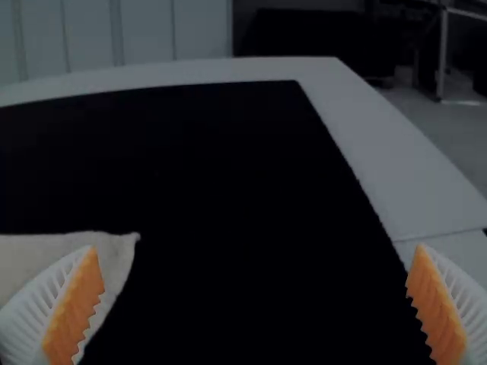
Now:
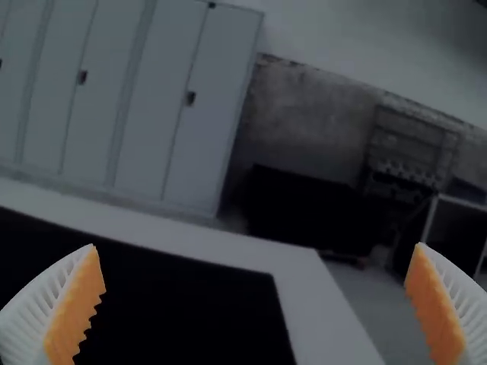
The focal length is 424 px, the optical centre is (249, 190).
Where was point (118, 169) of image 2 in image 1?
[124, 49]
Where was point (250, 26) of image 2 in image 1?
out of view
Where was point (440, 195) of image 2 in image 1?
[448, 9]
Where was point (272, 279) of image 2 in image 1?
[298, 85]
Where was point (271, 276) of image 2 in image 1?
[296, 82]
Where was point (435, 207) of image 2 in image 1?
[446, 20]
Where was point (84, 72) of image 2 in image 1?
out of view
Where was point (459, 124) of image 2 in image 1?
out of view
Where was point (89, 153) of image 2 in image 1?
[92, 45]
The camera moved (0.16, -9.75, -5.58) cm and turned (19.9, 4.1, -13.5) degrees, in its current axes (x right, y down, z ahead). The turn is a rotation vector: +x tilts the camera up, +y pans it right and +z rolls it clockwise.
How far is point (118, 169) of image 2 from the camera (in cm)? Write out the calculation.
Match in image 1: (124, 49)
Lens distortion: too large to triangulate
Depth ≈ 366.5 cm
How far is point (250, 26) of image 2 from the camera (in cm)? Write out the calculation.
Match in image 1: out of view, so can't triangulate
Depth ≈ 339.6 cm
